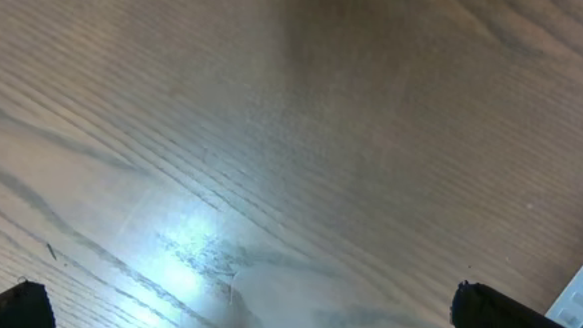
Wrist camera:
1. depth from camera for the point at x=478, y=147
29.4 cm
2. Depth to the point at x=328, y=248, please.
30.1 cm
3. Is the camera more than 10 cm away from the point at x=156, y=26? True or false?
True
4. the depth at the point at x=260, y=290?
30.4 cm
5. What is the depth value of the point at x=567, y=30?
28.5 cm
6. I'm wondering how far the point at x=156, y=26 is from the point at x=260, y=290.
19.4 cm
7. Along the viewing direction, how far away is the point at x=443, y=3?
28.1 cm
